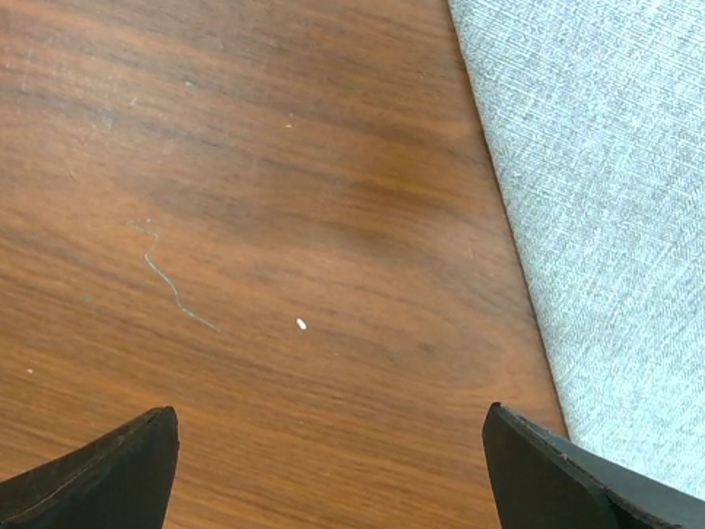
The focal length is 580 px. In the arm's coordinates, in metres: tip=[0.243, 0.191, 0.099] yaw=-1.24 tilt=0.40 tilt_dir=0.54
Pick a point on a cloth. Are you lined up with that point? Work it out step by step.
Cloth: pixel (635, 105)
Spot straight below the gripper: (351, 291)
Offset right in the image: about 0.091 m
Offset up in the image: about 0.070 m
Image right, in the arm's axes = (cos(yaw), sin(yaw)) = (cos(-1.24), sin(-1.24)) = (0.325, -0.946)
Image up, in the arm's axes = (-sin(yaw), cos(yaw)) = (0.946, 0.325)
Move = offset right * image right + offset up * image up = 0.091 * (0.325, -0.946) + 0.070 * (0.946, 0.325) = (0.096, -0.063) m
New position = tip + move = (0.243, 0.191) + (0.096, -0.063) = (0.339, 0.128) m
Length of the move = sqrt(0.096^2 + (-0.063)^2) = 0.115 m
Lined up (within 0.02 m)? 0.115 >= 0.02, so no
